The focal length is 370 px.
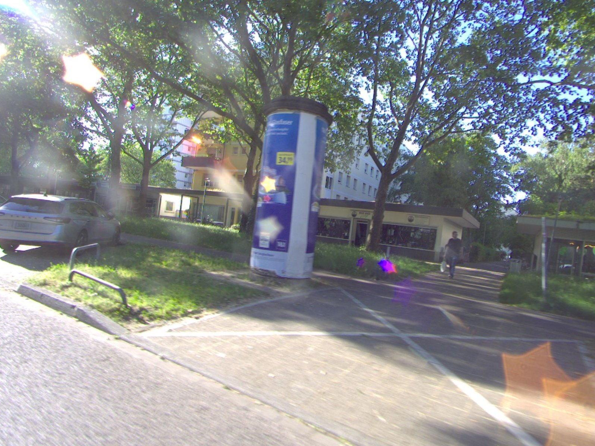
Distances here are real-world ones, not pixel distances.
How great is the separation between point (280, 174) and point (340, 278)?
3475 millimetres

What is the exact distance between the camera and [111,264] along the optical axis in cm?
870

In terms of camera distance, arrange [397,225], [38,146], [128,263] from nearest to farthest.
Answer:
[128,263]
[397,225]
[38,146]

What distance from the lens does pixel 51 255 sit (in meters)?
9.97

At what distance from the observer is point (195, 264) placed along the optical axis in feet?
31.9

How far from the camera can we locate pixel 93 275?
696 centimetres

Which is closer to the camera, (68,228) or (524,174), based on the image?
(68,228)

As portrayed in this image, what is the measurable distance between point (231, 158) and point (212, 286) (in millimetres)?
33259

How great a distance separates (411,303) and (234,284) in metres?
3.80

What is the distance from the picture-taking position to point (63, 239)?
908cm

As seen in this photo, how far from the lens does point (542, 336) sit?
604 centimetres

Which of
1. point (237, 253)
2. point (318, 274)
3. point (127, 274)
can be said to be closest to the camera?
point (127, 274)

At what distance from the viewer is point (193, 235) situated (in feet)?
56.8

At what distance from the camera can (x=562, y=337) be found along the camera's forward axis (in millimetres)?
6101

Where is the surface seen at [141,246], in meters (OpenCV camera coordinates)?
(-5.30, 0.78, 12.74)

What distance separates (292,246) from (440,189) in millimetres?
32957

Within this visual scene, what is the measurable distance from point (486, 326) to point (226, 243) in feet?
39.5

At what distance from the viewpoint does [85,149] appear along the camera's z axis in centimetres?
3627

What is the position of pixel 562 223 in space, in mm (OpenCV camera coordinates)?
(15219, 36, 20509)

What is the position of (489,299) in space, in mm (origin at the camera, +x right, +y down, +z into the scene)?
(5119, 1956, 9519)

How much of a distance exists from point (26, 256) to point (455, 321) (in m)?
10.0

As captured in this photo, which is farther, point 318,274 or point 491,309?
point 318,274

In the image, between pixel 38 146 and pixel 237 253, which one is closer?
pixel 237 253
